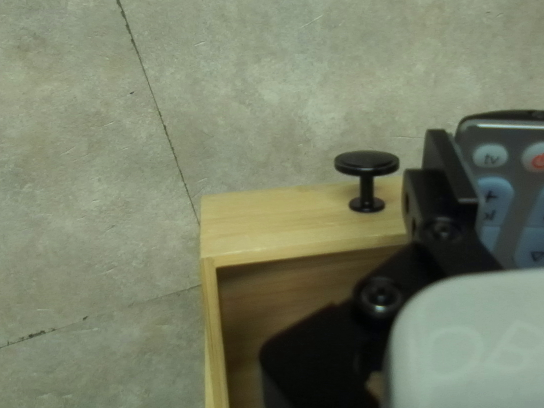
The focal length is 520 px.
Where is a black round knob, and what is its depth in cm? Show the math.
Position in the image: (367, 163)
Opposite edges: (366, 150), (366, 212)
Size in the image = 212 − 150 = 62 px
True size ≈ 2.9 cm
Depth = focal length × true size ÷ size in the image = 520 × 2.9 ÷ 62 = 24.3 cm
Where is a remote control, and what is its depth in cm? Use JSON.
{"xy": [539, 156], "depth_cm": 15.6}
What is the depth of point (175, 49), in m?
0.32
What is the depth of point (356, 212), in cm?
24.4
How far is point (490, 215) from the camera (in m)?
0.17
